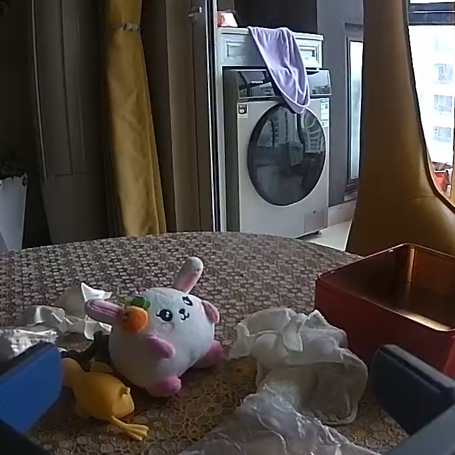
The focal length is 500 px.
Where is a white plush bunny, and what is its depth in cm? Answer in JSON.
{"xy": [165, 330], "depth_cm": 41.7}
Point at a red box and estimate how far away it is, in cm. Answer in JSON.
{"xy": [450, 312], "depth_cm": 54.8}
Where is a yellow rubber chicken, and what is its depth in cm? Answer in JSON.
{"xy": [102, 396], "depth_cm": 38.7}
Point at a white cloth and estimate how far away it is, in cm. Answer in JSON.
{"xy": [305, 363], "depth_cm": 42.2}
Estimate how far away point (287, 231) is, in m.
2.256
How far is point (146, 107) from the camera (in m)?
1.800
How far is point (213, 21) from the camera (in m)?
1.689
